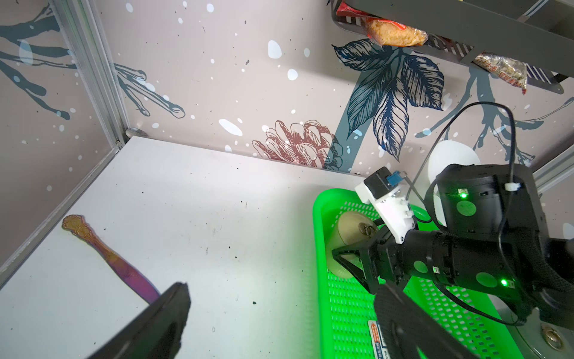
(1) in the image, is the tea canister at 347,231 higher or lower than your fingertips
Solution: In the image, the tea canister at 347,231 appears higher than the fingertips.
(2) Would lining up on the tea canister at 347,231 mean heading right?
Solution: yes
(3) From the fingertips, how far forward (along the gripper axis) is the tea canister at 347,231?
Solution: Around 7.1 in to go.
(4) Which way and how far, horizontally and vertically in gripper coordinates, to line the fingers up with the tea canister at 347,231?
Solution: Move the gripper 3.9 in right and 4.9 in down.
